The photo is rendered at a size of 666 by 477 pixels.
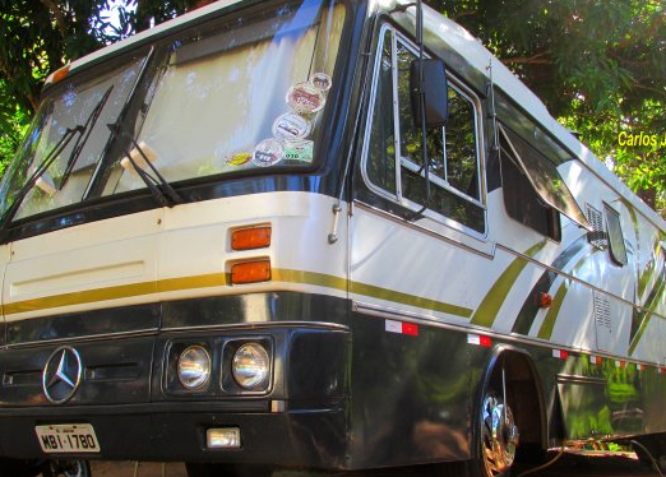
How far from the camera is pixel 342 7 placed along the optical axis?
3634 millimetres

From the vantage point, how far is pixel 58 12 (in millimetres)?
7686

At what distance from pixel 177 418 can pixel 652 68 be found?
8.82m

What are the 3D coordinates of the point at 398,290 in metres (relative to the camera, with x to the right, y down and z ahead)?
(0.32, 0.25, 3.60)

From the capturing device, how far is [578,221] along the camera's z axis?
552cm

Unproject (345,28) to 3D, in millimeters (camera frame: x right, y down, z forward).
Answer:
(59, -1020, 3570)

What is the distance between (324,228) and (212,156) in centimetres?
74

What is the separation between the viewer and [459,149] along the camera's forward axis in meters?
4.41

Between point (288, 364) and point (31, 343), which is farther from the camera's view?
point (31, 343)

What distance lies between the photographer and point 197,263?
3.24 meters

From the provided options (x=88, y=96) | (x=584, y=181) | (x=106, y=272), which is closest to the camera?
(x=106, y=272)

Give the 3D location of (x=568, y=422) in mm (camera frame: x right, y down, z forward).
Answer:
(1691, 1325, 5265)

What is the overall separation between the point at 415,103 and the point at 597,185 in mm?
3937

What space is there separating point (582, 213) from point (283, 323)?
3745 mm

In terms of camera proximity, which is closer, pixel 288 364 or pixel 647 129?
pixel 288 364

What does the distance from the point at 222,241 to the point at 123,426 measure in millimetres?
959

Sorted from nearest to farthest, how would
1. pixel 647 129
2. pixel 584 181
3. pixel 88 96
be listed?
pixel 88 96, pixel 584 181, pixel 647 129

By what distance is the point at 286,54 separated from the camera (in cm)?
365

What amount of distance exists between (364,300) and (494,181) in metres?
1.77

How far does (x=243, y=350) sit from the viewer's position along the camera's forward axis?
309cm

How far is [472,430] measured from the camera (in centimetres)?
411

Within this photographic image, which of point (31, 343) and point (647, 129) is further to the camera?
point (647, 129)

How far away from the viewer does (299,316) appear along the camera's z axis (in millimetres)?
3064
